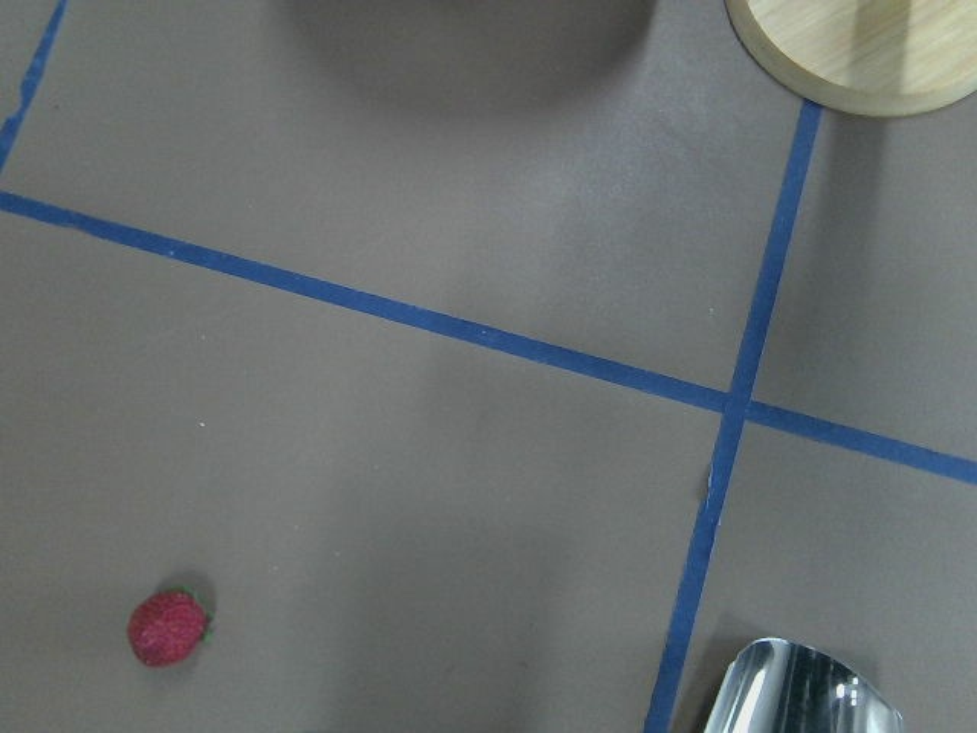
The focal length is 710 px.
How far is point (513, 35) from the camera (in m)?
0.366
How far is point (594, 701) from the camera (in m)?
0.309
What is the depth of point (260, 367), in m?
0.344
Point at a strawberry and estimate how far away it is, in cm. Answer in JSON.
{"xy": [165, 626], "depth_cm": 30.3}
